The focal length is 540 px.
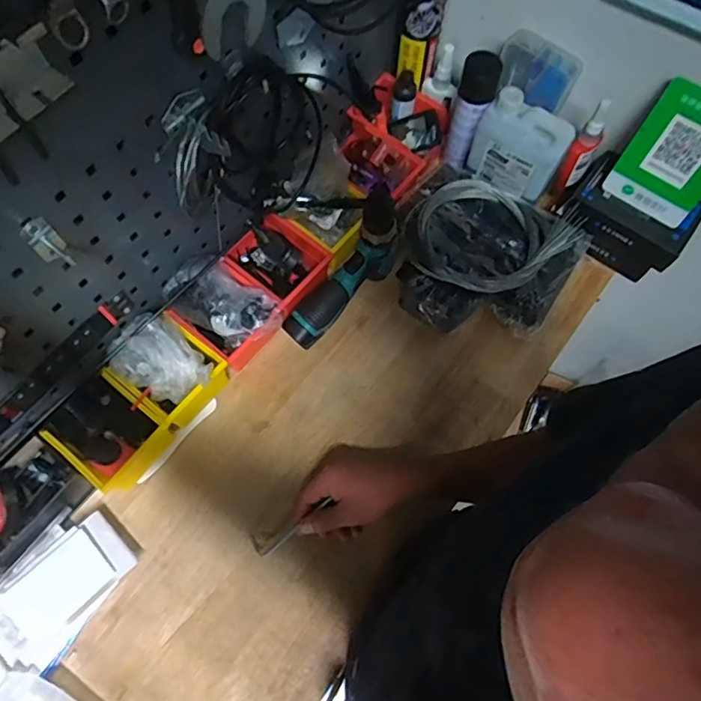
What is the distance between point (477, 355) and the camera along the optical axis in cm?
75.1

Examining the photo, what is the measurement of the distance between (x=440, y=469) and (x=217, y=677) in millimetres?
349

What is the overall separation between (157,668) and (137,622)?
0.182ft

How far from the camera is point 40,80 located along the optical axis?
40.9cm

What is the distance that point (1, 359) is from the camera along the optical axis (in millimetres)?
543

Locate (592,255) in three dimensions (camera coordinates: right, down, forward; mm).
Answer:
(348, -137, 784)

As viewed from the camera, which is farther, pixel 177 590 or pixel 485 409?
pixel 485 409

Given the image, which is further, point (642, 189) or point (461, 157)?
point (461, 157)

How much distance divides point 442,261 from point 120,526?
0.54m

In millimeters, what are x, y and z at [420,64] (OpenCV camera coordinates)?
(101, -413, 784)

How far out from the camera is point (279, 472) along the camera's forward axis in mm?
703

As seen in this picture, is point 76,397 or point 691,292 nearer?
point 76,397

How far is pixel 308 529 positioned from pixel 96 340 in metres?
0.34

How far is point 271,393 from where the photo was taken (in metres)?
0.74

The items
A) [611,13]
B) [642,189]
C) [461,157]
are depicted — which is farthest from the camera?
[461,157]

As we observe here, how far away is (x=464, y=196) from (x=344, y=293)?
0.746 feet

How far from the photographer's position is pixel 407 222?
0.77 metres

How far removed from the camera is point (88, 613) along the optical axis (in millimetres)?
618

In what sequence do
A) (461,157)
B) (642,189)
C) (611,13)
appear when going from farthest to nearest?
(461,157) → (642,189) → (611,13)

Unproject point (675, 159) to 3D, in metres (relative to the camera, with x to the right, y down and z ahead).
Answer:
(0.392, -0.231, 0.656)

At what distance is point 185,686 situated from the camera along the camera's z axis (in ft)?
2.03

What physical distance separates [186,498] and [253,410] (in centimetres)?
13.8

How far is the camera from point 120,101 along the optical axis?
0.50 m
